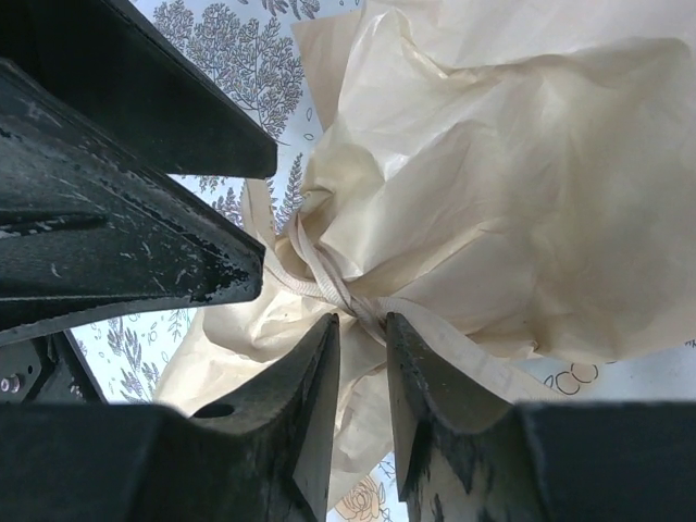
- Give me the range from the camera to pixel (298, 218). [cm]
- 15.6 centimeters
- how far away is pixel (298, 218) from pixel (538, 373)
[cm]
- 11.1 centimeters
- What distance separates pixel (538, 373) from the camera? [cm]
- 18.2 centimeters
